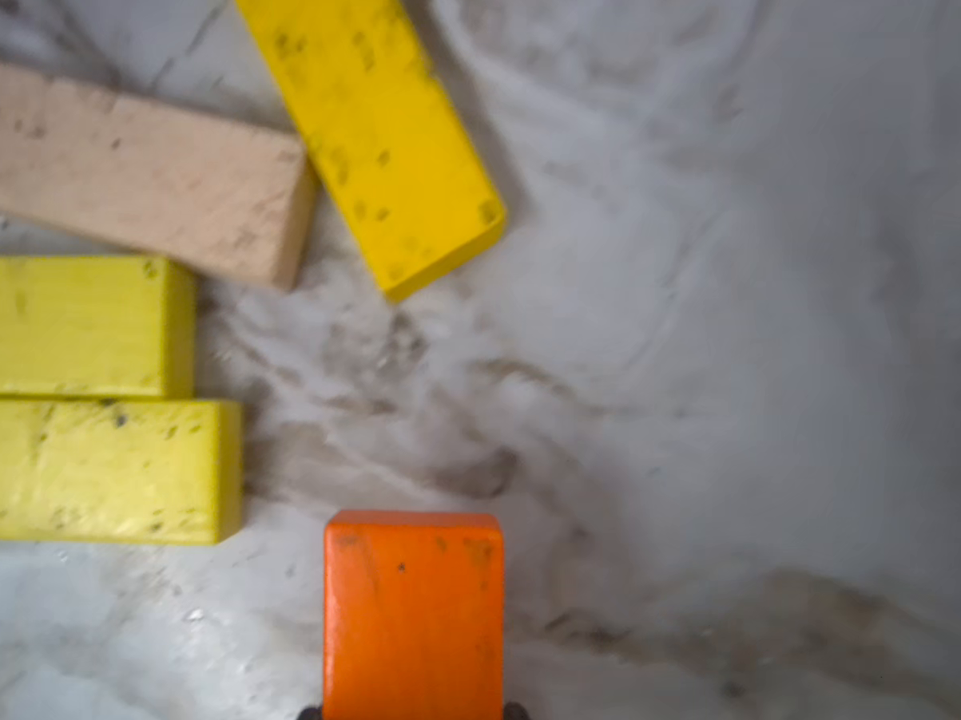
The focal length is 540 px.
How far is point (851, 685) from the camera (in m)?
0.120
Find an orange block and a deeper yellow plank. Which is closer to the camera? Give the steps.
Orange block: pixel (411, 568), depth: about 8.5 cm
Deeper yellow plank: pixel (389, 146), depth: about 11.3 cm
Compare the depths: 8.5 < 11.3
Closer: orange block
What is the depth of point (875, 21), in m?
0.118
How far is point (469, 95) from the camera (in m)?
0.125
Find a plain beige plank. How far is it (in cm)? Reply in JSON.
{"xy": [123, 169], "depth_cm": 11.9}
